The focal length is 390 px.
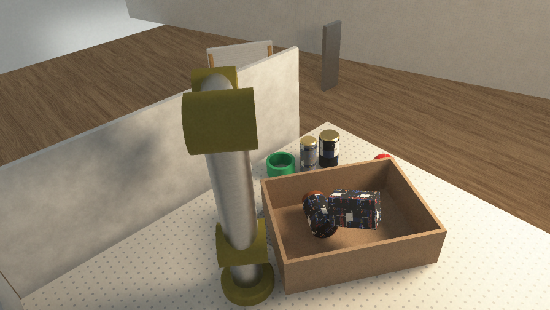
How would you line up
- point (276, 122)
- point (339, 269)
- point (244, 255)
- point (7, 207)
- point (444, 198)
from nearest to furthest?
point (244, 255) < point (339, 269) < point (7, 207) < point (444, 198) < point (276, 122)

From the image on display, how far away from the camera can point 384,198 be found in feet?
3.94

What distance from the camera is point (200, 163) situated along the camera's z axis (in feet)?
4.69

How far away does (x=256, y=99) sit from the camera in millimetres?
1484

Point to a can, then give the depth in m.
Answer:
(328,148), 1.271 m

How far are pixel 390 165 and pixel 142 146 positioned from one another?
761 millimetres

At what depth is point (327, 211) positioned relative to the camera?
107.4 cm

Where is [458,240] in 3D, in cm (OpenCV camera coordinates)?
(49.6, 23.0, 106.8)

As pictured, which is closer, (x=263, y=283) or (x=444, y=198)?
(x=263, y=283)

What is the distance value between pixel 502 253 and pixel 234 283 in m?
0.69

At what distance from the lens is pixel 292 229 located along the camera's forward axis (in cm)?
112.0

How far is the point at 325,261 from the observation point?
91.2 centimetres

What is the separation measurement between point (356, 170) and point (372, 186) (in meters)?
0.10

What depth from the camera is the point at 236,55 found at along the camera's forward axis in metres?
2.52

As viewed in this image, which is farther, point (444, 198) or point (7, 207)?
point (444, 198)

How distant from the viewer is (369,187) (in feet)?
4.00

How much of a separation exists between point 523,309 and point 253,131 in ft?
2.56

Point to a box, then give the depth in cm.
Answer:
[354,208], 98.0 cm

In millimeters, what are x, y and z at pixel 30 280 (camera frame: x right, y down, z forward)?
(-725, 373, 1173)

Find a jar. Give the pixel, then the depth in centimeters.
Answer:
(318, 214), 106.5 centimeters
